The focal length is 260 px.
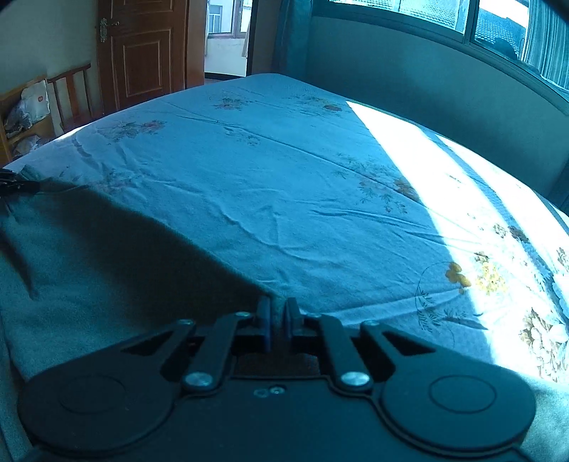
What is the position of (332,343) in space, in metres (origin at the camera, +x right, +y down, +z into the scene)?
(0.016, 0.031, 0.075)

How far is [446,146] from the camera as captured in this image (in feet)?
2.038

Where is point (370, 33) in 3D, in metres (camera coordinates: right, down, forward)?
(0.462, -1.060, 0.975)

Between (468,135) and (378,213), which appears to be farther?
(468,135)

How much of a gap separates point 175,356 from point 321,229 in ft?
0.812

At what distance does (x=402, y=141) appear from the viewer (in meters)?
0.566

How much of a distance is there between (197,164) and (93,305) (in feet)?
0.893

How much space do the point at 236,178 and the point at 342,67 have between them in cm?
120.8

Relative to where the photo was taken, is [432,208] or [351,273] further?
[432,208]

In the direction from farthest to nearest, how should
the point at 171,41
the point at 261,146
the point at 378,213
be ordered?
the point at 171,41, the point at 261,146, the point at 378,213

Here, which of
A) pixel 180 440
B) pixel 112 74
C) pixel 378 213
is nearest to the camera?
pixel 180 440

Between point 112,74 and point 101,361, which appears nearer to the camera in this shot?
point 101,361

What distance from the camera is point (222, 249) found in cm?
26.4

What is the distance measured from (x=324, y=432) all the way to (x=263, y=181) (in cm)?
34.5

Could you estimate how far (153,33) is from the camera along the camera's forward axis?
1.375m

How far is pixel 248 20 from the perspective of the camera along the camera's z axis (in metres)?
2.671

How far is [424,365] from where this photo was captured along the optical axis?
0.192 feet

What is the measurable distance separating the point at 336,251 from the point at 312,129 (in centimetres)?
36.7

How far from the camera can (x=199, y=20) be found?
5.176ft

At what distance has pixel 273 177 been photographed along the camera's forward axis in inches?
14.70

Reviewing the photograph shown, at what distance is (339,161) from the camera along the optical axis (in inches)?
16.94

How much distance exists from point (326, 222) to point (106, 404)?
29.0 cm

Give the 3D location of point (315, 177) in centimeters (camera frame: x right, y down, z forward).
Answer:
(5.5, -9.6, 38.3)
